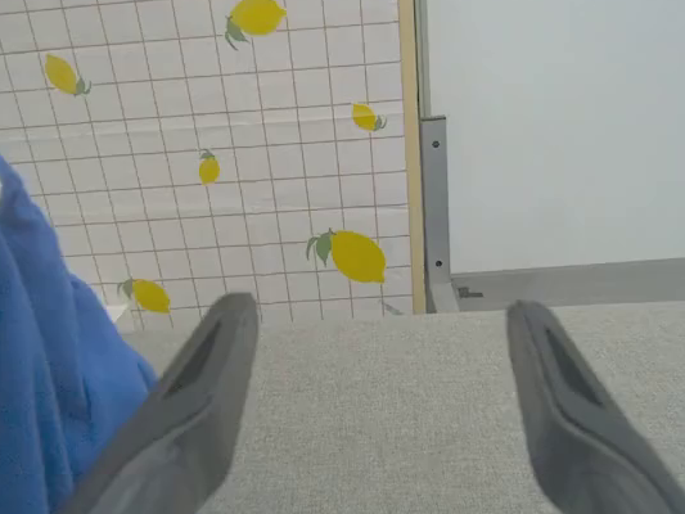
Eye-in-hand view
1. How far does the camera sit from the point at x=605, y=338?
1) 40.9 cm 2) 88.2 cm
1) 40.9 cm
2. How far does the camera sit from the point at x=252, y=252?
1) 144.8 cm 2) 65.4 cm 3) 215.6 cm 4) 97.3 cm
4) 97.3 cm
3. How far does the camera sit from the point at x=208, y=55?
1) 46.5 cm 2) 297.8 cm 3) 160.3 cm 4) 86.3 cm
4) 86.3 cm
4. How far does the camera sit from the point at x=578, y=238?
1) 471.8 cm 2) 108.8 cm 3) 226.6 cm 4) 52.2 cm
2) 108.8 cm
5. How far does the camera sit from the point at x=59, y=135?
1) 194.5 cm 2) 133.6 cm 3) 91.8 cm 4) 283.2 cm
3) 91.8 cm
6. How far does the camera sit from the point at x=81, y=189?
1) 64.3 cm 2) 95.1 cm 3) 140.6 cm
2) 95.1 cm
